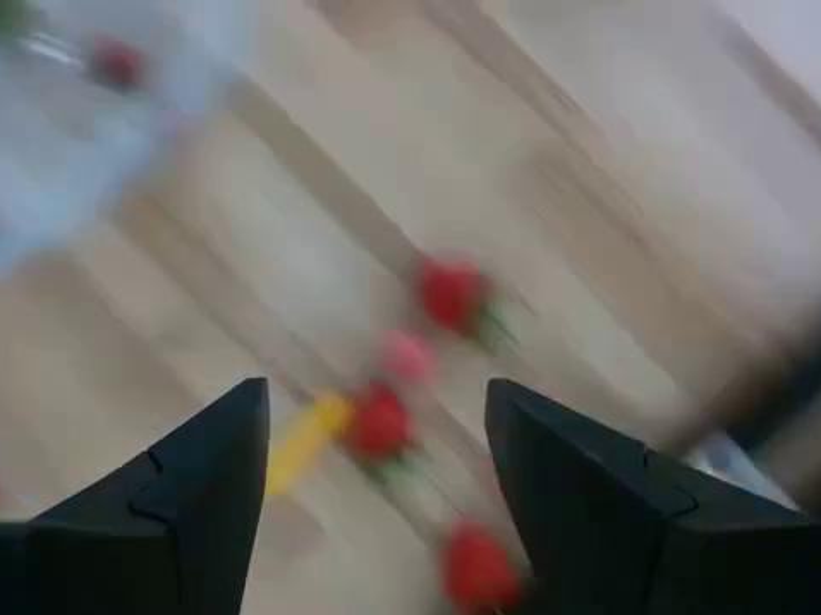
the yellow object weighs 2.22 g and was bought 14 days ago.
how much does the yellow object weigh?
2.22 g
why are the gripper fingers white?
they aren't, they're black
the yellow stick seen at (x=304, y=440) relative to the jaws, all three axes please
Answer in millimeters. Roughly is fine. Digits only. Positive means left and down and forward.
[29, 104, 143]
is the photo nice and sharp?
no, most of the scene is quite blurry, though the gripper's edges are clearer.
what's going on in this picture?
a blurry view past two black gripper fingers shows several red, strawberry-like things, a small pink round thing and a yellow stick-like object on a wood-look surface.
